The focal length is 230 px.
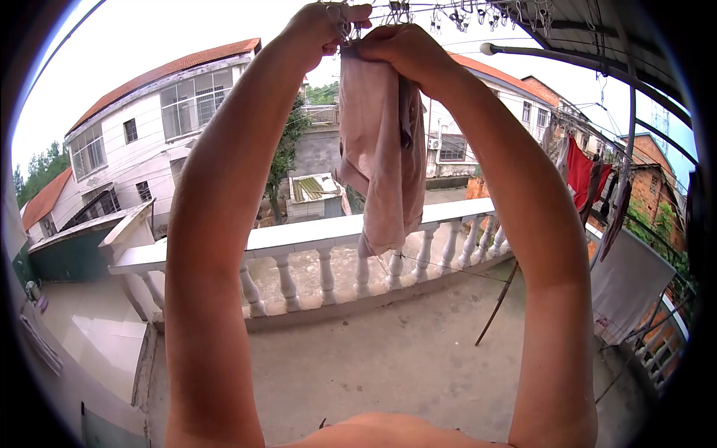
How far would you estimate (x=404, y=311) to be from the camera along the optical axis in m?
1.740

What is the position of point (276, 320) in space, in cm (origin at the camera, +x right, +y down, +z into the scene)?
(-57.8, 71.6, 152.8)

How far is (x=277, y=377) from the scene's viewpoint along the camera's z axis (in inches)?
47.77

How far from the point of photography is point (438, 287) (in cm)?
194.2

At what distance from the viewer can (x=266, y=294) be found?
5.619 meters

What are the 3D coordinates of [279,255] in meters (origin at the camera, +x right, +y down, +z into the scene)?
(-0.432, 0.185, 1.271)

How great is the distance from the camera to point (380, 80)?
21.8 centimetres

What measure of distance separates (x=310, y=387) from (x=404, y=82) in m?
1.563

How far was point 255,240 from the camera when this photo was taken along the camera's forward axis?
121.0cm

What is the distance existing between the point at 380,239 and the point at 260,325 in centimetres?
160.1

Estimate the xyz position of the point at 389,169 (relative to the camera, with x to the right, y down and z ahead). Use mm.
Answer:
(38, -60, 248)

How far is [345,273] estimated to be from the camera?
620.4 centimetres

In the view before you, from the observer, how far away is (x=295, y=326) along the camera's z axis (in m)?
1.570

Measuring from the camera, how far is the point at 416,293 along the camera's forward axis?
1850mm

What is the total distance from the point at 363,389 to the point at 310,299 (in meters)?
0.740
